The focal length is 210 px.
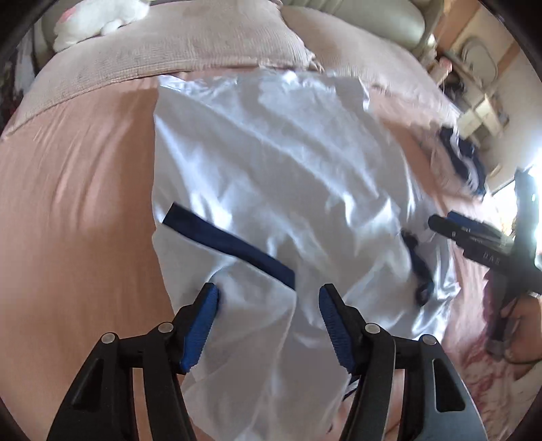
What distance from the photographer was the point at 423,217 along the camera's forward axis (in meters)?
0.200

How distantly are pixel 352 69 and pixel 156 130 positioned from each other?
0.358 meters

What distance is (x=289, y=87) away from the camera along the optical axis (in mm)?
246

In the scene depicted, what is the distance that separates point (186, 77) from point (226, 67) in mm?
66

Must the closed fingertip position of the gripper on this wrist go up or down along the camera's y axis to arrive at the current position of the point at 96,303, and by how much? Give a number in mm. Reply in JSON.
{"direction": "down", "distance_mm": 22}

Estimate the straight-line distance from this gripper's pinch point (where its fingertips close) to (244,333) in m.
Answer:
0.033

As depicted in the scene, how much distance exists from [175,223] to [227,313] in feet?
0.218

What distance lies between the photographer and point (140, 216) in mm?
152

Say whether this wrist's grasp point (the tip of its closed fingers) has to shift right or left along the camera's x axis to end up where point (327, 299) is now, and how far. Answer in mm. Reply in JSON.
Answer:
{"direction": "right", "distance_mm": 30}

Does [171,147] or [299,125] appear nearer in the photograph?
[171,147]

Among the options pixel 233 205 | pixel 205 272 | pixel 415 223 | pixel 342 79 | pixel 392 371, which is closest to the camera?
pixel 392 371

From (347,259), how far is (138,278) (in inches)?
6.54

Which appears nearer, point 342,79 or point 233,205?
point 233,205

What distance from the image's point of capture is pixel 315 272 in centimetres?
15.2

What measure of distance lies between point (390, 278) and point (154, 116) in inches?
11.80

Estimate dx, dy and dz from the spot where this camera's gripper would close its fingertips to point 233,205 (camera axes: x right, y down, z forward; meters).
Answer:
(-0.027, -0.057, 0.033)

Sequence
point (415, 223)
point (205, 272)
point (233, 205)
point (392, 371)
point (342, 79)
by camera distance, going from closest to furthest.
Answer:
point (392, 371) → point (205, 272) → point (233, 205) → point (415, 223) → point (342, 79)

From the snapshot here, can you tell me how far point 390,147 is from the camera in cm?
23.8

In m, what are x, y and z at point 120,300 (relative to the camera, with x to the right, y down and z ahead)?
(-0.114, 0.052, 0.127)

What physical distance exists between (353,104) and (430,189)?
0.577 ft

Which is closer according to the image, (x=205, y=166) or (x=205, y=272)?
(x=205, y=272)

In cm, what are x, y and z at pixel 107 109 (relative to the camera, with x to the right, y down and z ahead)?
(-21.5, -16.5, 18.2)

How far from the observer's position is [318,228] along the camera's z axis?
168 mm

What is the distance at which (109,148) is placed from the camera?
165 mm

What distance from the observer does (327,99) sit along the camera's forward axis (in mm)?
252

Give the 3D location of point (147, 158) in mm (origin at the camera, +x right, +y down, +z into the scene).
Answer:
(-117, -72, 170)

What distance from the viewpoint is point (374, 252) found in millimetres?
166
